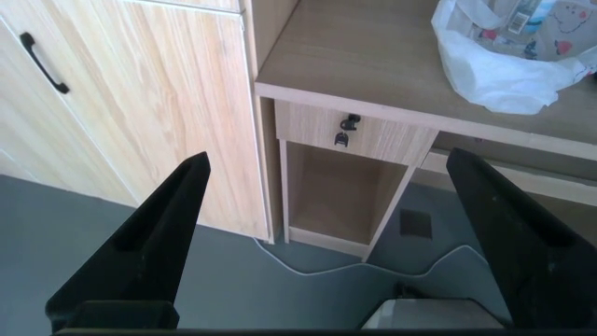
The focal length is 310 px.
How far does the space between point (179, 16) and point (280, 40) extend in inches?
7.93

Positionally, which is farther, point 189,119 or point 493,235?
point 189,119

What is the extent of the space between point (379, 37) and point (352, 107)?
21.1cm

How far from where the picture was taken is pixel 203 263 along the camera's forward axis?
1.058 m

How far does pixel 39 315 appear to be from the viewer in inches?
37.41

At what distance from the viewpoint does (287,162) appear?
726 millimetres

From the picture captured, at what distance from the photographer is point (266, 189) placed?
2.570 feet

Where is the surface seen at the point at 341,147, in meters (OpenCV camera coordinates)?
(0.089, -0.058, 0.608)

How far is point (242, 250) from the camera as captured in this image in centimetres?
108.8

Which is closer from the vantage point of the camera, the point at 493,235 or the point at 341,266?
the point at 493,235

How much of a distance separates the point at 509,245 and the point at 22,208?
1.547 meters

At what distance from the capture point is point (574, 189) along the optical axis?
1.819 feet

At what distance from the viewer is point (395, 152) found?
0.592m

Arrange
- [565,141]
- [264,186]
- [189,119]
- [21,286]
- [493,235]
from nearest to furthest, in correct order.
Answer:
[493,235] < [565,141] < [189,119] < [264,186] < [21,286]

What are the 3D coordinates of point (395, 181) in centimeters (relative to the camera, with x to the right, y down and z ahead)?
(24.1, 1.3, 75.0)

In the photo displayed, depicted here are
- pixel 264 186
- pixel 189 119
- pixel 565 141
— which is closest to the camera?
pixel 565 141

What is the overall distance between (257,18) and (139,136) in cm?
42.4

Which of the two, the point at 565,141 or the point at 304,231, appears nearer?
the point at 565,141

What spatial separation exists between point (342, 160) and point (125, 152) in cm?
72.0

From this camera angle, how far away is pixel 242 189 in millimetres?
799

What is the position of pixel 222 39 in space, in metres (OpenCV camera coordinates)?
(-0.116, -0.213, 0.473)

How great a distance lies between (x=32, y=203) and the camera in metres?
1.180

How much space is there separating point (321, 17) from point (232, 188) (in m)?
0.460
